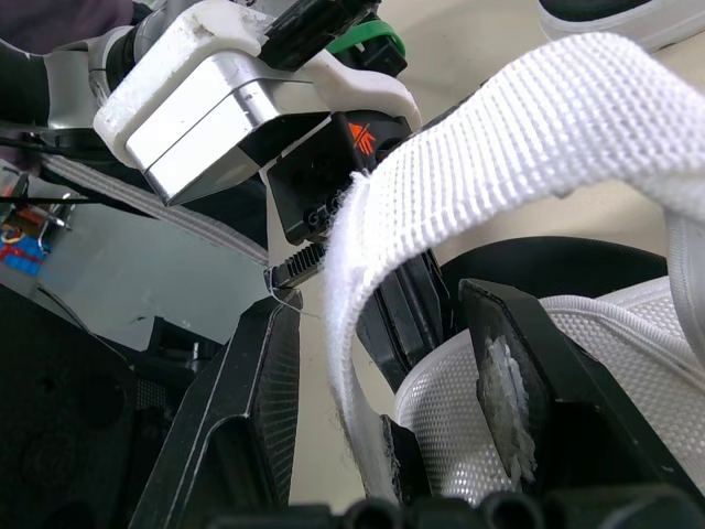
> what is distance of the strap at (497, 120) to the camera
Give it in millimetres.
Approximately 63 millimetres.
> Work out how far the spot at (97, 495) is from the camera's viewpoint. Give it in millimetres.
The camera is 226 millimetres from the spot at (97, 495).
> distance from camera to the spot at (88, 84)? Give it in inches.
I'd say 9.7 inches.
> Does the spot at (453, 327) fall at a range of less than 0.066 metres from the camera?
nope
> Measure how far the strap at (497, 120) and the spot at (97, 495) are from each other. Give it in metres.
I get 0.266 metres.
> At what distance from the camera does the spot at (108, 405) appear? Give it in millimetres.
240 millimetres, roughly.
